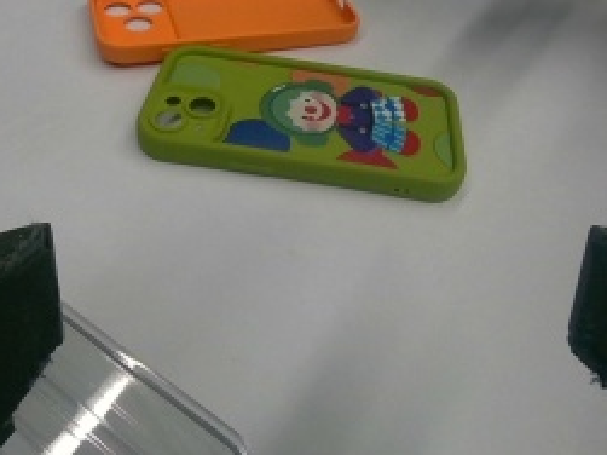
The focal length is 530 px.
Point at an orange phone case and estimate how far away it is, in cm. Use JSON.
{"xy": [223, 13], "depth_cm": 32.1}
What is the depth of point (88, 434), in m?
0.163
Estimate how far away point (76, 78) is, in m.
0.274
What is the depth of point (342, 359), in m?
0.186
